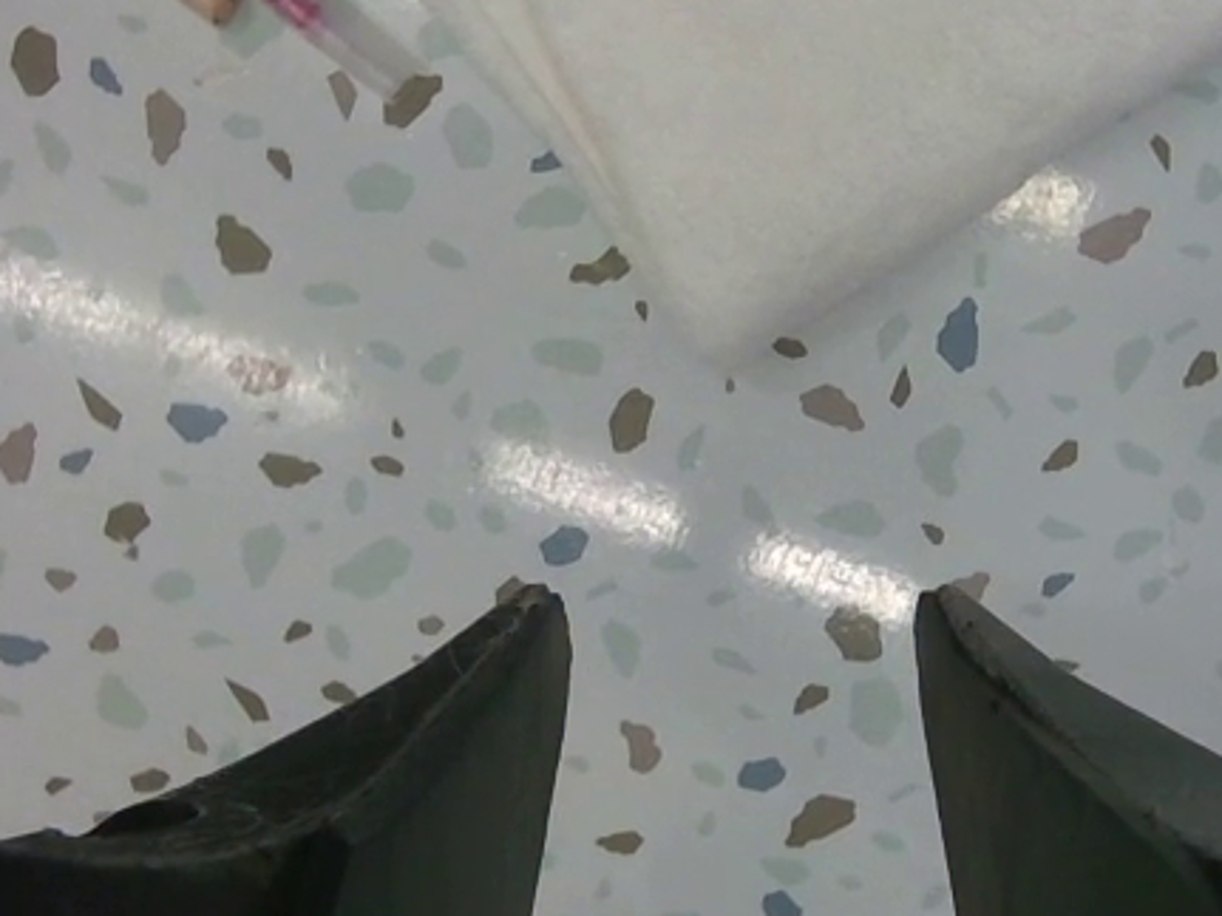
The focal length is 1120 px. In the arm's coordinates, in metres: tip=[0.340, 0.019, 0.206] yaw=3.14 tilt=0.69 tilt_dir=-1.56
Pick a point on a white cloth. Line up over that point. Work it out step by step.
White cloth: at (803, 9)
Spot straight below the gripper: (754, 404)
Offset right in the picture ~ 0.013 m
Offset up in the picture ~ 0.107 m
Picture right, in the arm's axes = (cos(yaw), sin(yaw)) = (cos(3.14), sin(3.14)) = (-1.000, 0.002)
Picture up, in the arm's axes = (-sin(yaw), cos(yaw)) = (-0.002, -1.000)
Move = offset right * picture right + offset up * picture up = 0.013 * (-1.000, 0.002) + 0.107 * (-0.002, -1.000) = (-0.013, -0.107) m
Goal = tip + move = (0.340, 0.019) + (-0.013, -0.107) = (0.327, -0.088) m
Length of the move = sqrt((-0.013)**2 + (-0.107)**2) = 0.108 m
Lined up before moving (within 0.02 m)? 0.108 >= 0.02, so no
